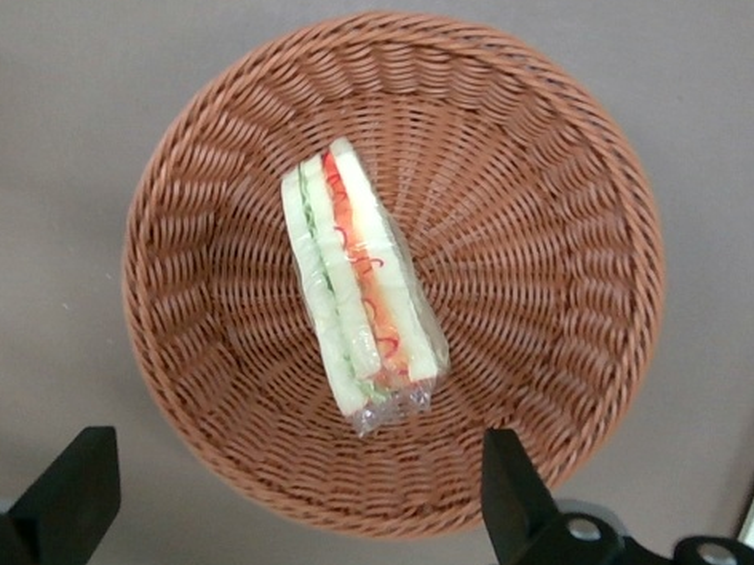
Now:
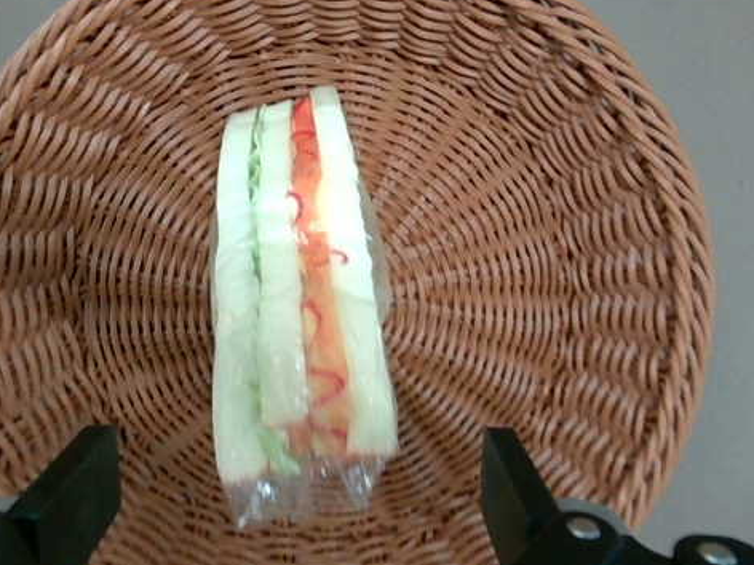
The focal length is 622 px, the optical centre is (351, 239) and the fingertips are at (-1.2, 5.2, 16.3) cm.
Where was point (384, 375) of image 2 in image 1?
[421, 332]
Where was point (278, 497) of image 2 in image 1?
[376, 416]
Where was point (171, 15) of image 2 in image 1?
[255, 98]
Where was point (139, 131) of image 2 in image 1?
[238, 176]
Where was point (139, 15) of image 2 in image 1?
[235, 104]
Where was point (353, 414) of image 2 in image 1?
[408, 359]
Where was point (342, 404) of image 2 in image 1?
[400, 355]
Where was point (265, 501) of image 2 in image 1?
[370, 420]
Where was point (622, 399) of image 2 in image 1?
[597, 359]
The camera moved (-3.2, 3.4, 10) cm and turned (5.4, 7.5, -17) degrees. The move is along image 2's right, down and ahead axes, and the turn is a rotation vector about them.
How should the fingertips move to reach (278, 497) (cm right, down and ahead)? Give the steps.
Match in image 1: (376, 416)
Lens distortion: small
Corrected for the turn = (376, 416) rotated by (-5.4, -7.5, 17) degrees = (231, 470)
Disparity in x = 231 − 278 = -47 px
Pixels from centre = 231 − 351 = -120 px
Depth = (focal length × move right − pixels from centre × move ahead) / disparity = (622 × (-3.2) − (-120) × 10) / (-47) = (-1990.4 − (-1200)) / (-47) = -790.4 / (-47) = 16.8 cm
Right of the camera = (x − centre x) × depth / focal length = (278 − 351) × 16.8 / 622 = -2.0 cm
Down from the camera = (y − centre y) × depth / focal length = (497 − 239) × 16.8 / 622 = 7.0 cm
Offset = (right, down, depth) − fingertips = (-2.0, 7.0, 16.8) − (-1.2, 5.2, 16.3) = (-0.8, 1.8, 0.5) cm
If I closed now, would that point be between the fingertips? no
